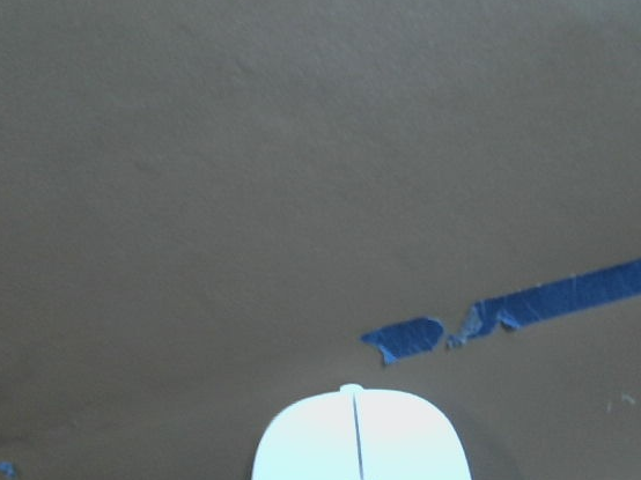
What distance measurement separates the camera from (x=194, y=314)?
0.14 meters

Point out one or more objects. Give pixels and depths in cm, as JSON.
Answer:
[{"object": "mouse", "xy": [360, 463], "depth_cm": 13.2}]

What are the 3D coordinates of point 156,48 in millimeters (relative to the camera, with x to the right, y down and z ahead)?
(-41, -48, 135)

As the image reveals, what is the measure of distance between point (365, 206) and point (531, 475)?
3.59 inches

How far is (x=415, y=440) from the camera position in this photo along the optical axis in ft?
0.44

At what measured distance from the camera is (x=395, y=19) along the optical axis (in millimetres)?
137

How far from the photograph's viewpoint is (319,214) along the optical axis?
142 millimetres

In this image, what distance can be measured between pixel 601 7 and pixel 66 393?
0.567ft

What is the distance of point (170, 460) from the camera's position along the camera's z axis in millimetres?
148

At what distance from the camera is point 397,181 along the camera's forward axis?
142mm

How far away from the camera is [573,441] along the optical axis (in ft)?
0.50

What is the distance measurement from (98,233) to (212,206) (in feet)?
0.10

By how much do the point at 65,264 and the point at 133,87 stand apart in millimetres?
49

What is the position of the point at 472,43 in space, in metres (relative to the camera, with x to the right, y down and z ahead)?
(0.038, -0.050, 0.139)

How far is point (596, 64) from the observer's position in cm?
14.1
